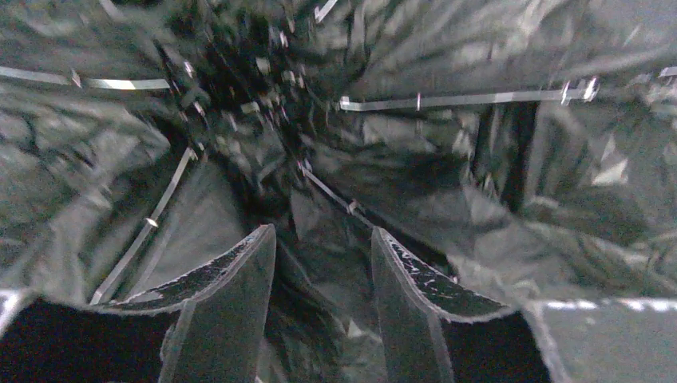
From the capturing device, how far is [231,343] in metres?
0.086

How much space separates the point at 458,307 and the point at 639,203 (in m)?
0.215

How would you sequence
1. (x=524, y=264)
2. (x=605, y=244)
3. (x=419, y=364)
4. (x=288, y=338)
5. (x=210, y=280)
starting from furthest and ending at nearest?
(x=605, y=244), (x=288, y=338), (x=524, y=264), (x=210, y=280), (x=419, y=364)

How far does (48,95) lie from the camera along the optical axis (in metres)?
0.188

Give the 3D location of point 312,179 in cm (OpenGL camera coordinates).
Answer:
(-1.6, 0.9, -21.5)

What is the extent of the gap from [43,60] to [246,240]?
0.179 m

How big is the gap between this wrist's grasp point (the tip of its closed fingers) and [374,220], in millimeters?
38

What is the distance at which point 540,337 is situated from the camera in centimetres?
3.2

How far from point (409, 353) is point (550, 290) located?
3.93 inches

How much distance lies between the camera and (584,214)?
20.8 cm

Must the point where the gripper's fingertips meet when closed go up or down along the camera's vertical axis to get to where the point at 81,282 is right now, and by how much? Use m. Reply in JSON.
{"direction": "down", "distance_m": 0.023}

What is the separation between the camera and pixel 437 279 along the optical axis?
0.292 ft

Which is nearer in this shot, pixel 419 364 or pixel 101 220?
pixel 419 364

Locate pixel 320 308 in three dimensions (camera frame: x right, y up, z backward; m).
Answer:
(-0.009, -0.060, -0.181)

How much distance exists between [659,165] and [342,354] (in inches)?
8.58

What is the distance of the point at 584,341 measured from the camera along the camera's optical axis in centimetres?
3.1

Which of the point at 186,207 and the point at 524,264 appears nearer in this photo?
the point at 524,264

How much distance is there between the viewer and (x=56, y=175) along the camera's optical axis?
18.7cm

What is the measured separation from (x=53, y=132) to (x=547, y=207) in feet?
0.936

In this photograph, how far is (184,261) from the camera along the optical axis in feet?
0.555

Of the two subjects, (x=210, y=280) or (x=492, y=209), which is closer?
(x=210, y=280)

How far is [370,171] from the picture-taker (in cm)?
21.1

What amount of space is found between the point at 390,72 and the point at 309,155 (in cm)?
7.1

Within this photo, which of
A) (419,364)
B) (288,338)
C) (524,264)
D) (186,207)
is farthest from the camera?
(186,207)

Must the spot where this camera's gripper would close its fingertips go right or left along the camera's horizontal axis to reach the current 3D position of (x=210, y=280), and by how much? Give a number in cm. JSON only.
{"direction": "left", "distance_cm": 2.6}

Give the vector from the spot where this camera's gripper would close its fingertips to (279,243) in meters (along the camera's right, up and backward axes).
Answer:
(-0.027, -0.012, -0.051)

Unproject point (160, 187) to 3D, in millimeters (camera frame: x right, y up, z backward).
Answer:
(-97, 4, -187)
